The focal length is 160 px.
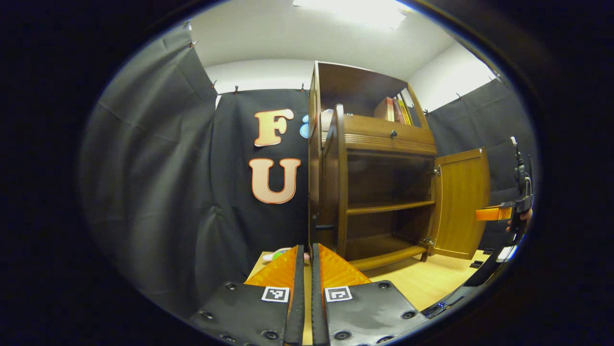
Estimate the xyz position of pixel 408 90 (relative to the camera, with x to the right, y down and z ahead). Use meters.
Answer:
(0.637, -0.599, 0.662)

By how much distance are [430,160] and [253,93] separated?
52.29 inches

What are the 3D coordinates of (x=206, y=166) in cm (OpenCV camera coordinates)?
(-62.7, -6.0, 81.0)

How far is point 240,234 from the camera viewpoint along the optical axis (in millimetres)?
903

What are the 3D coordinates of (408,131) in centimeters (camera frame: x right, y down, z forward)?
(44.9, -21.4, 54.1)

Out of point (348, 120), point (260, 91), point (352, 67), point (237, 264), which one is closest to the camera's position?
point (348, 120)

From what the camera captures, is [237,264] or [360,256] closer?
[360,256]

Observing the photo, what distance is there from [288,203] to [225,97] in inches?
42.60

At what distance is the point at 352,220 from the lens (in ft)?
2.700

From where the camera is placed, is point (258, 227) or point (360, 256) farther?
point (258, 227)

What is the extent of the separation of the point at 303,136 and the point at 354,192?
529mm

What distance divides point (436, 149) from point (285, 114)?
984 millimetres

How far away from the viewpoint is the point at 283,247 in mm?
954

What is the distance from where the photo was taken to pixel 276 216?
95.3 centimetres

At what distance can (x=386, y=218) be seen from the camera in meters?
0.856

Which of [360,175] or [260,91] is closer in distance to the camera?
[360,175]

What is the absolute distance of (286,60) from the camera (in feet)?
5.109

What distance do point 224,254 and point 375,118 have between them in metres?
1.164

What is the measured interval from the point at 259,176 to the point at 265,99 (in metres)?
0.702

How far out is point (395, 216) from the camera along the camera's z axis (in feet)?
2.755

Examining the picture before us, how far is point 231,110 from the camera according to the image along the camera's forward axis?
0.988 meters

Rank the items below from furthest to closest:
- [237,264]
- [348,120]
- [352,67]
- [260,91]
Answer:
[260,91], [237,264], [352,67], [348,120]

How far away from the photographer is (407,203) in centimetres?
56.1
